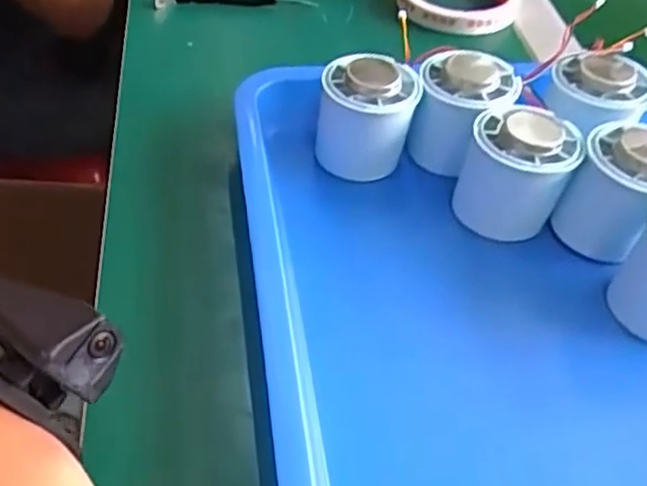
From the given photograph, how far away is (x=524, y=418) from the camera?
17.00 inches

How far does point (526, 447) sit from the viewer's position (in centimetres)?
43.1

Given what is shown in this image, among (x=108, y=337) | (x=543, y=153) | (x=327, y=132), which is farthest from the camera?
(x=327, y=132)

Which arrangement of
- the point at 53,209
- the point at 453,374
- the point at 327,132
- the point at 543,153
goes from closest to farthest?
1. the point at 543,153
2. the point at 327,132
3. the point at 453,374
4. the point at 53,209

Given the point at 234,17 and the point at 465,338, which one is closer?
the point at 465,338

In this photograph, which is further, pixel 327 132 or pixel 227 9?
pixel 227 9

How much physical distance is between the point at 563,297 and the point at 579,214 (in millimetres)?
47

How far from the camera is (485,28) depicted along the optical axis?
0.560 metres

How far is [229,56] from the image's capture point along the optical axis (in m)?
0.528

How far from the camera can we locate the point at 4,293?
0.249 meters

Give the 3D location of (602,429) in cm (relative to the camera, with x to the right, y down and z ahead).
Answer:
(15.1, 10.4, 40.6)

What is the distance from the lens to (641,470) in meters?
0.393

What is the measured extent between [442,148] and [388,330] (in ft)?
0.404

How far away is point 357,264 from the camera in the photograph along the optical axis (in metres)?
0.459

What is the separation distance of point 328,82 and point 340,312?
157 millimetres

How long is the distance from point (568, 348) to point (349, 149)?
0.539 feet

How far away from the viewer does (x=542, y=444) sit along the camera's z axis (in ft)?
1.399

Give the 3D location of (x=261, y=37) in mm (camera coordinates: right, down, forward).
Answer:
(-49, -154, 538)

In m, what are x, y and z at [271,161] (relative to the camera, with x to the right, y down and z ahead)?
(-0.034, -0.051, 0.449)

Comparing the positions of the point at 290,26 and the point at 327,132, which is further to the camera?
the point at 290,26

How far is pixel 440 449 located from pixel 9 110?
27.65 inches

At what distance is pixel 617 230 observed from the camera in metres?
0.379

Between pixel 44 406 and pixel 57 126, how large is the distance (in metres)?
0.735
